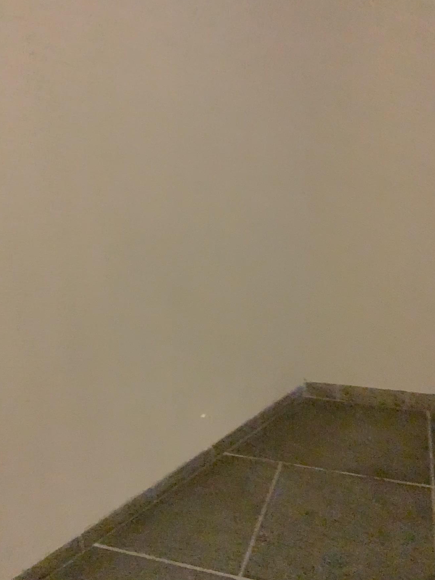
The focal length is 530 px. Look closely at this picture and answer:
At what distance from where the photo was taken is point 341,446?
6.99 feet

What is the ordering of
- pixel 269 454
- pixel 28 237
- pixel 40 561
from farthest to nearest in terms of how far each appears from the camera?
pixel 269 454, pixel 40 561, pixel 28 237

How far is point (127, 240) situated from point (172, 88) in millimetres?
500

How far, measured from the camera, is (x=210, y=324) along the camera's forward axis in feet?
6.52

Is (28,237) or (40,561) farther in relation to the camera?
(40,561)

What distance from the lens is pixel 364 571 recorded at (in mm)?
1527

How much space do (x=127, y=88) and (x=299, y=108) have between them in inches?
35.3

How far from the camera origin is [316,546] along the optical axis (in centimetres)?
163

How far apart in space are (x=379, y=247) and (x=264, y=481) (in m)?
1.09

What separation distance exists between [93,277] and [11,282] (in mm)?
256

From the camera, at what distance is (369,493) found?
1.85 metres

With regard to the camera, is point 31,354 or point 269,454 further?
point 269,454

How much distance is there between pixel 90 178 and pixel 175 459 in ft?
3.53

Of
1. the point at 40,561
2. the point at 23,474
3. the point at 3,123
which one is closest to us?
the point at 3,123

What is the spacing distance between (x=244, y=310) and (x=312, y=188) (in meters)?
0.61

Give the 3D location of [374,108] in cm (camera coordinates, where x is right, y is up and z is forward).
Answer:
(63, 73, 213)

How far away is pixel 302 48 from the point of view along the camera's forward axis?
2.11 m

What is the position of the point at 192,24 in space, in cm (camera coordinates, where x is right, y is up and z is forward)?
(-8, 84, 168)

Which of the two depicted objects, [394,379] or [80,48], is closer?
[80,48]

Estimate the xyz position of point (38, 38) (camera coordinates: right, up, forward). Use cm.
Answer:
(-44, 62, 130)

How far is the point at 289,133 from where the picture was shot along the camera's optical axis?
219cm

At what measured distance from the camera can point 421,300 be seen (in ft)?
7.53

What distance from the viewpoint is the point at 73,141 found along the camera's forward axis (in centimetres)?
142
